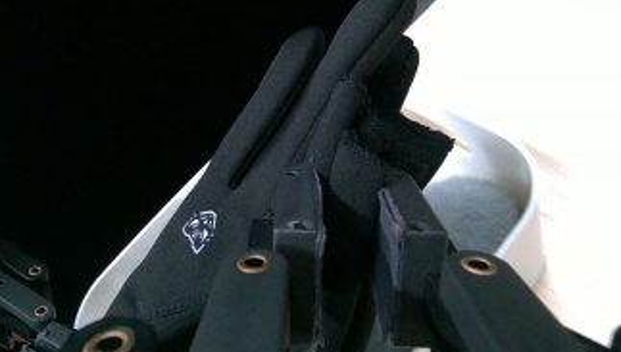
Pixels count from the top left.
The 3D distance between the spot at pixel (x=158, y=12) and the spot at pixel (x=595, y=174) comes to six hundred sixty-two millimetres.
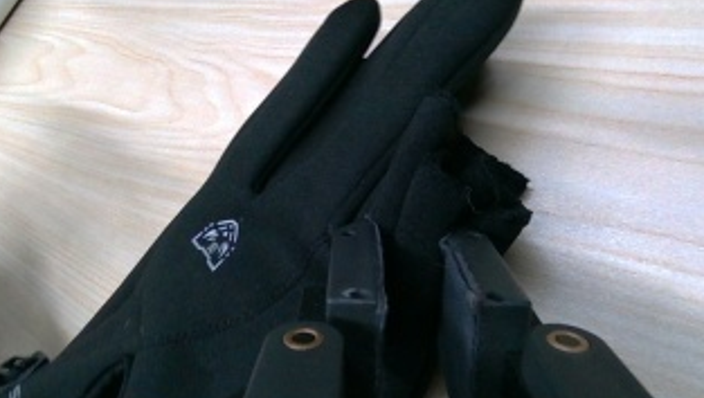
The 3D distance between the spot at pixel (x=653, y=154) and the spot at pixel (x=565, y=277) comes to thirty-seven millimetres.
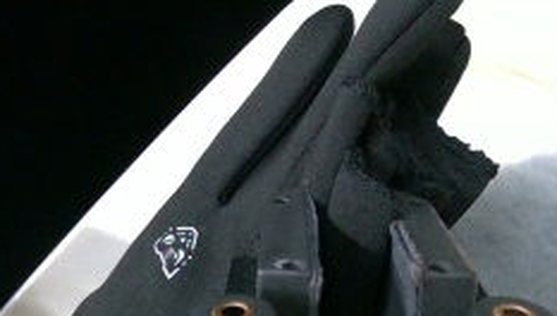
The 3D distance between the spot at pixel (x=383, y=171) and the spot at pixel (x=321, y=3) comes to one hundred seventy-four millimetres.
